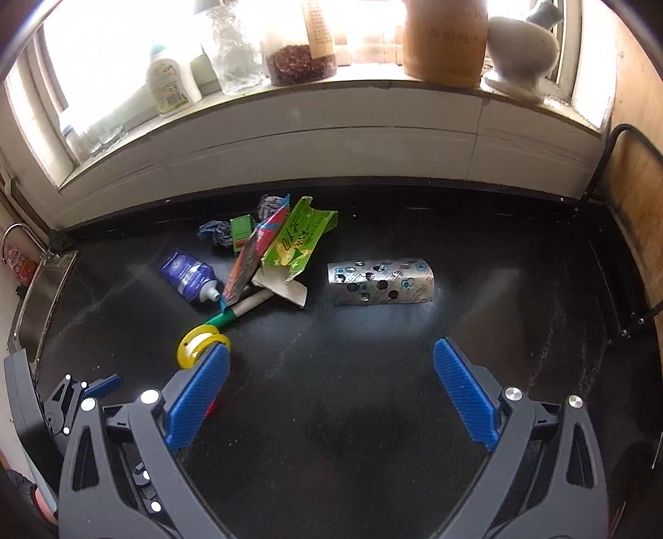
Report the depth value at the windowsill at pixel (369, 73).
approximately 21.9 centimetres

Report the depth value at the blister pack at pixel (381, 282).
approximately 25.3 centimetres

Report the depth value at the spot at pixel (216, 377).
approximately 9.7 centimetres

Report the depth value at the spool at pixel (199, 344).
approximately 21.0 centimetres

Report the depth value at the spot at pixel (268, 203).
approximately 30.3 centimetres

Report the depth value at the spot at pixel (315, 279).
approximately 29.2 centimetres

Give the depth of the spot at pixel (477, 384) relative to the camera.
approximately 7.5 centimetres

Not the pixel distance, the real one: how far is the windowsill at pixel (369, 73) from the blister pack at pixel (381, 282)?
approximately 23.7 centimetres

